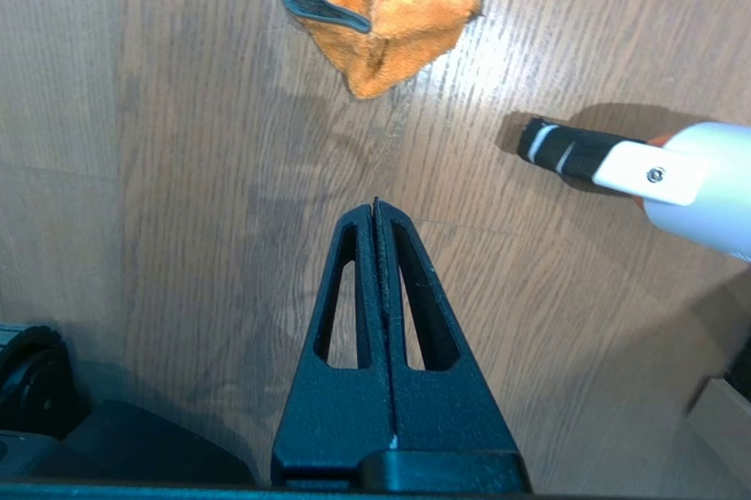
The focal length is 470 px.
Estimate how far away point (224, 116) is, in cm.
41.2
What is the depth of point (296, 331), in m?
0.488
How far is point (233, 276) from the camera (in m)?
0.466
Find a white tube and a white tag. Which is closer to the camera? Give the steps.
White tube: pixel (741, 218), depth: about 26.0 cm
White tag: pixel (644, 171), depth: about 29.5 cm
Compare the depths: 26.0 < 29.5
Closer to the camera: white tube
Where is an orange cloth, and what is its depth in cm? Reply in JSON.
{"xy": [419, 6], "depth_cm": 31.3}
